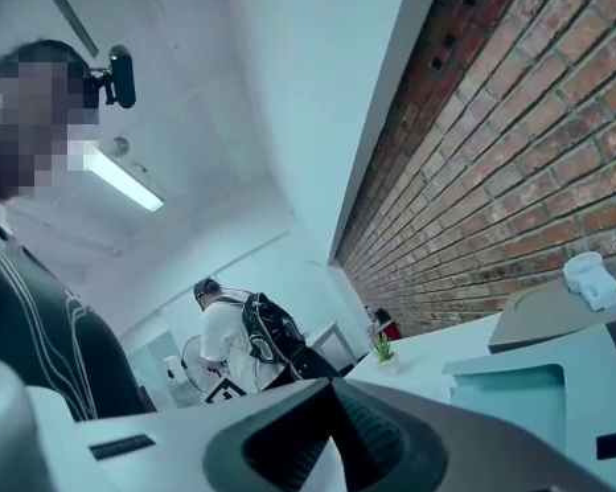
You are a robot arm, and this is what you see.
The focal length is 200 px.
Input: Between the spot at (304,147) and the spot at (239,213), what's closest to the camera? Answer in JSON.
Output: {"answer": "spot at (304,147)"}
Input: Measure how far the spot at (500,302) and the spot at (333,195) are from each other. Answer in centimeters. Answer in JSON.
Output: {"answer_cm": 96.5}
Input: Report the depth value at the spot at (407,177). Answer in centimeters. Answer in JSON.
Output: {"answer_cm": 70.5}
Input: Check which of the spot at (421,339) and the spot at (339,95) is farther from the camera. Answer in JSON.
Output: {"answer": "spot at (339,95)"}
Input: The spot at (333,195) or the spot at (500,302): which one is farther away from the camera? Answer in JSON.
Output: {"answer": "spot at (333,195)"}
